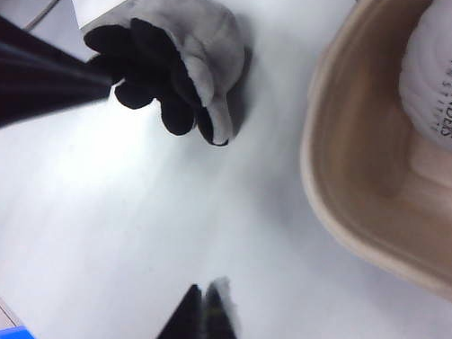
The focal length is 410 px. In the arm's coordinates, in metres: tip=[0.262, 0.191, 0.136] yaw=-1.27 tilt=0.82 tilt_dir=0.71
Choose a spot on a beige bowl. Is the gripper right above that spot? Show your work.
Beige bowl: pixel (434, 215)
Going straight down, the gripper lands at: (316, 248)
Offset right in the image ≈ 0.052 m
Offset up in the image ≈ 0.018 m
Image right, in the arm's axes = (cos(yaw), sin(yaw)) = (cos(-1.27), sin(-1.27)) = (0.296, -0.955)
Image up, in the arm's axes = (-sin(yaw), cos(yaw)) = (0.955, 0.296)
Move = offset right * image right + offset up * image up = 0.052 * (0.296, -0.955) + 0.018 * (0.955, 0.296) = (0.033, -0.044) m
Goal = tip + move = (0.262, 0.191) + (0.033, -0.044) = (0.295, 0.147) m
Length of the move = sqrt(0.033^2 + (-0.044)^2) = 0.055 m
Lined up (within 0.02 m)? 0.055 >= 0.02, so no
